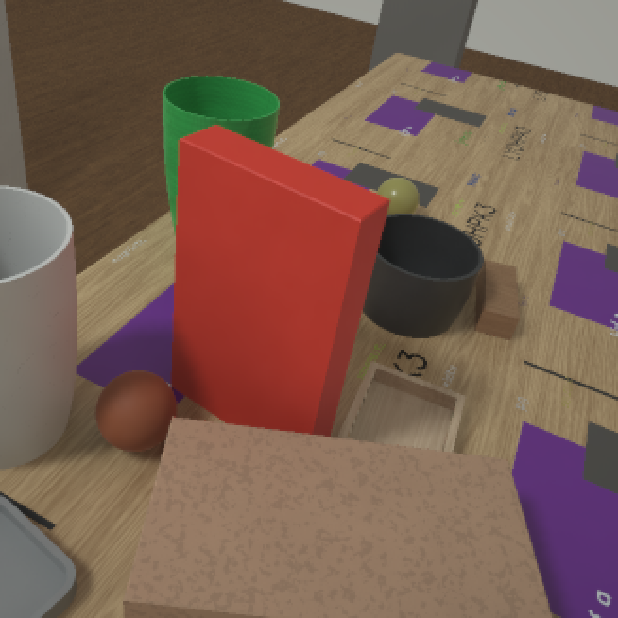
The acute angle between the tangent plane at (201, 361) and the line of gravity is 0 degrees.
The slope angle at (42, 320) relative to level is 89 degrees.
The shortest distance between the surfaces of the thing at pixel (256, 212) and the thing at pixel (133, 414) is 0.018 metres.
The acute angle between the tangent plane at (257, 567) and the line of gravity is 90 degrees.
